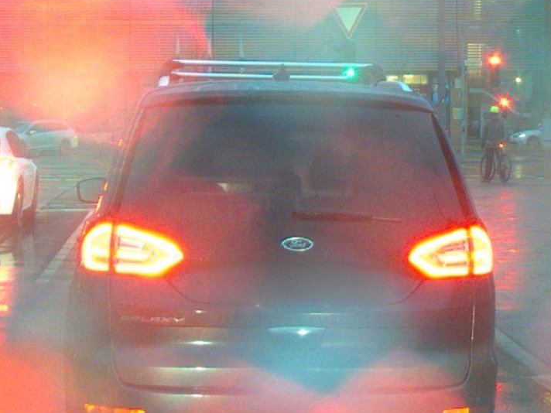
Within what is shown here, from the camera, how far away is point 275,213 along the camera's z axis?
4723mm

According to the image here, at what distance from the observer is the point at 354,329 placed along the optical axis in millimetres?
4754

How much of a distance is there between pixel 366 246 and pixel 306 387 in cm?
55

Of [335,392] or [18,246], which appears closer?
[335,392]

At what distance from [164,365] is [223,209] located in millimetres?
599

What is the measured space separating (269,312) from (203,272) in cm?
29

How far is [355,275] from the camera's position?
4.77 m

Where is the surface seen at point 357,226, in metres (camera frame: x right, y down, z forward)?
(0.31, 0.07, 4.78)

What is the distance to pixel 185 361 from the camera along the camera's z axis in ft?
15.4

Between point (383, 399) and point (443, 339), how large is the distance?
31cm

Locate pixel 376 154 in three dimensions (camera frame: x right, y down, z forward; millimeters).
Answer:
(385, -190, 4764)

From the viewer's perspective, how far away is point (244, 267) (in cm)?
478

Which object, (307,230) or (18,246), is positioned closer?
(307,230)

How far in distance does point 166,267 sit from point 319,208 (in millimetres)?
623

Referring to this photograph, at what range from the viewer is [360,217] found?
4.71 metres

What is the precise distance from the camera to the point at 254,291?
15.6 feet

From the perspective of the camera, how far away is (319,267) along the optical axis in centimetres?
478

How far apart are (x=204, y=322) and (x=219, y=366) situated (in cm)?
17

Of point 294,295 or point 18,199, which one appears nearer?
point 294,295

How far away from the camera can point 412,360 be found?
4760 millimetres

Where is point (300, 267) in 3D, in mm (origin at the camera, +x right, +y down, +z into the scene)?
(97, 220, 4788)
